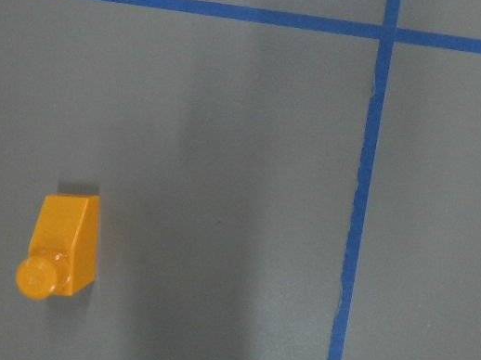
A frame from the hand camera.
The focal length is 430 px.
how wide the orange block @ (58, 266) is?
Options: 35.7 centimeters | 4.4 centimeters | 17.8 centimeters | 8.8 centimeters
4.4 centimeters
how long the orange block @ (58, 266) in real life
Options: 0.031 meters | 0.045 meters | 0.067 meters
0.067 meters
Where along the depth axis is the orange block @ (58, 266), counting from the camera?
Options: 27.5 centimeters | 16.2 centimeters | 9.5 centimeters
27.5 centimeters
